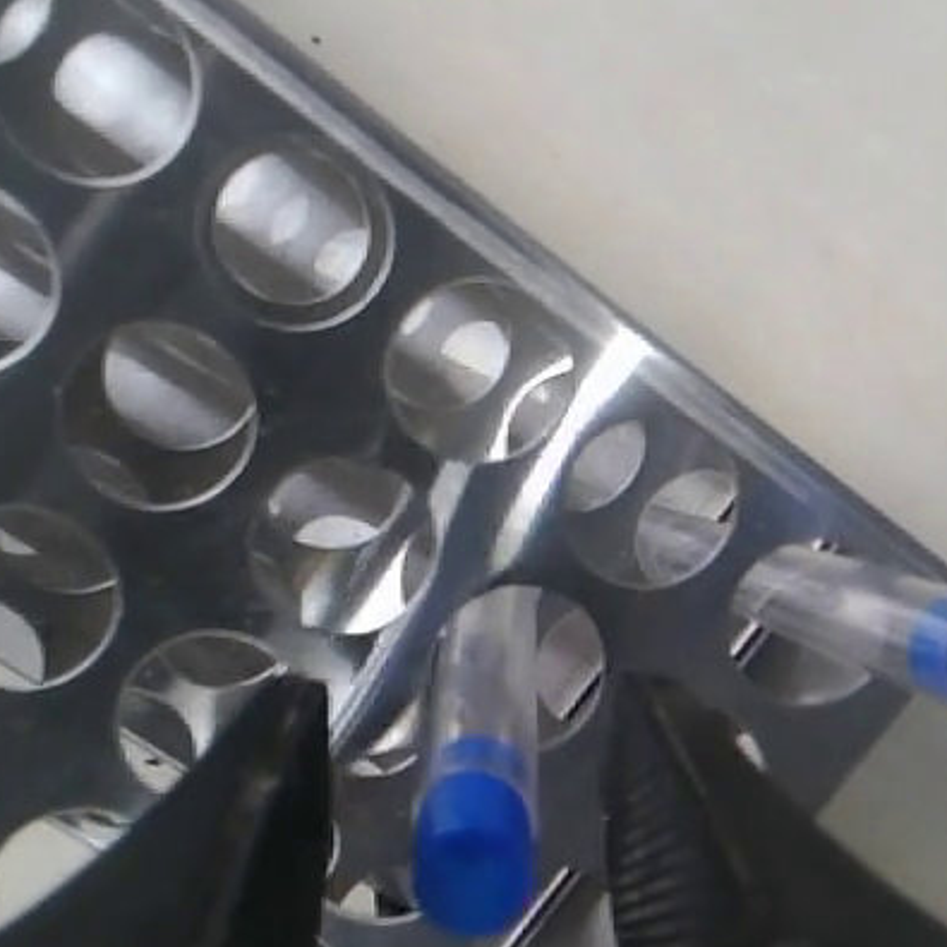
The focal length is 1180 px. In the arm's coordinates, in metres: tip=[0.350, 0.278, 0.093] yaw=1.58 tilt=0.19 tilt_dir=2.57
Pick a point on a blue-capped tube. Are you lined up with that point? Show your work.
Blue-capped tube: at (480, 818)
Spot straight below the gripper: (476, 757)
Offset right in the image ≈ -0.001 m
Offset up in the image ≈ 0.000 m
Image right, in the arm's axes = (cos(yaw), sin(yaw)) = (cos(1.58), sin(1.58)) = (-0.009, 1.000)
Image up, in the arm's axes = (-sin(yaw), cos(yaw)) = (-1.000, -0.009)
Move = offset right × image right + offset up × image up = -0.001 × (-0.009, 1.000) + 0.000 × (-1.000, -0.009) = (0.000, -0.001) m
New position = tip + move = (0.350, 0.278) + (0.000, -0.001) = (0.350, 0.277) m
Length of the move = √(0.000² + (-0.001)²) = 0.001 m
Lined up (within 0.02 m)? 0.001 < 0.02, so yes
